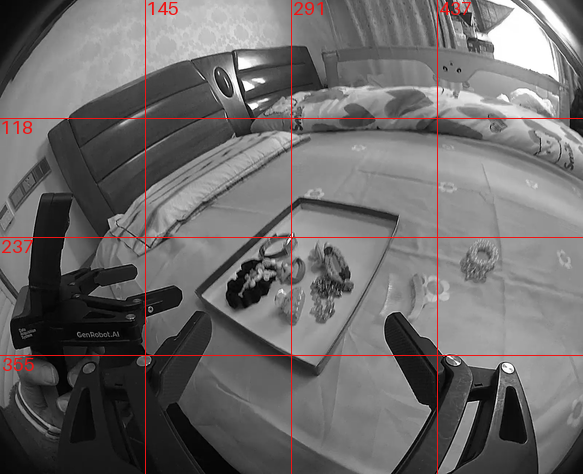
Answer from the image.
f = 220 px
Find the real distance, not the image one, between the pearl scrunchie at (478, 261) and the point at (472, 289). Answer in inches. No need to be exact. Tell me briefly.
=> Estimated: 2in.
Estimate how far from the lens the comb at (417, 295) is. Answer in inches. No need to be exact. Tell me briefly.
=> About 10in from the camera.
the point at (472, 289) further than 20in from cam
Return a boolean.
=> false
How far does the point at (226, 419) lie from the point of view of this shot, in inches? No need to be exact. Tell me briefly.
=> I'd say 7in.
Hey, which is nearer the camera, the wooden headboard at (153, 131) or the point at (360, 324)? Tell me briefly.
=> That would be the point at (360, 324).
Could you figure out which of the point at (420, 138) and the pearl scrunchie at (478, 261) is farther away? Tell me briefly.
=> The point at (420, 138) sits farther back.
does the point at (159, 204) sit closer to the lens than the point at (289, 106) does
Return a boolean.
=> true
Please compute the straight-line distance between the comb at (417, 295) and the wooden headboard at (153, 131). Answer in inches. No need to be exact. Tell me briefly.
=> Estimated: 42in.
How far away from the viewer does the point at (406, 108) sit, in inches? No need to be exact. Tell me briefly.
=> It's about 27in away.
